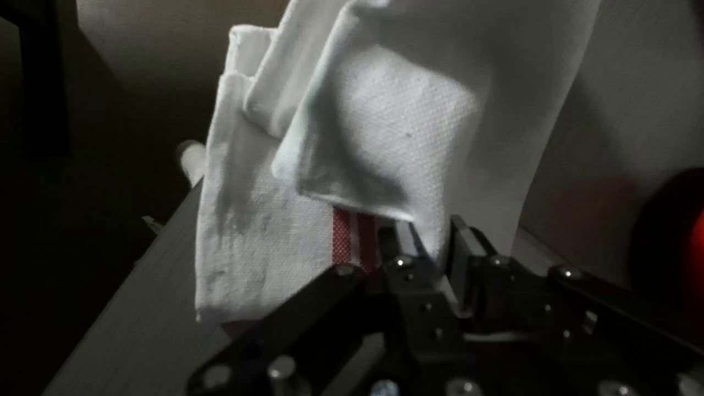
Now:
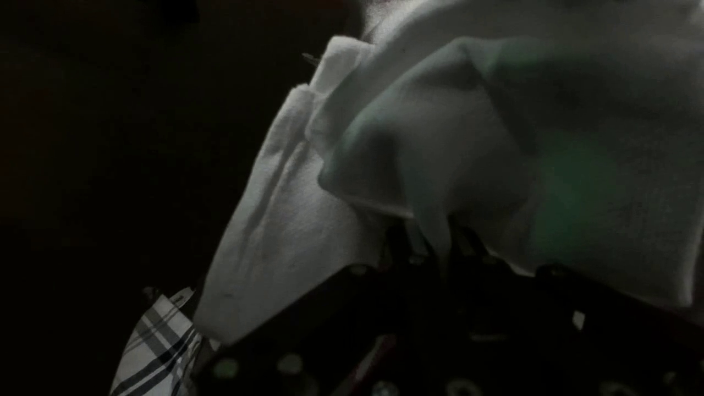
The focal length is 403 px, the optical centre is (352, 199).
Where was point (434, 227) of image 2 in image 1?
moved
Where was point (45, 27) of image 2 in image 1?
out of view
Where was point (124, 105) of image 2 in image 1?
out of view
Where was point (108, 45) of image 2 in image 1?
out of view
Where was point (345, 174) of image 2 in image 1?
moved
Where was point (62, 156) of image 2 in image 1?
out of view
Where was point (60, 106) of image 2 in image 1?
out of view
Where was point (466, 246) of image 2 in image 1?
on the gripper
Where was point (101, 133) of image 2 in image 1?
out of view
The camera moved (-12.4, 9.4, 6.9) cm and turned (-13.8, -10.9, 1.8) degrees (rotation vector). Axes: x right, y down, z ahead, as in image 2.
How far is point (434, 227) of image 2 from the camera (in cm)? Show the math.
Match in image 1: it moved, so can't triangulate
Depth by eye ≈ 13.9 cm
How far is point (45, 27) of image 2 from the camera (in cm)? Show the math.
Match in image 1: out of view, so can't triangulate
Depth by eye ≈ 84.1 cm
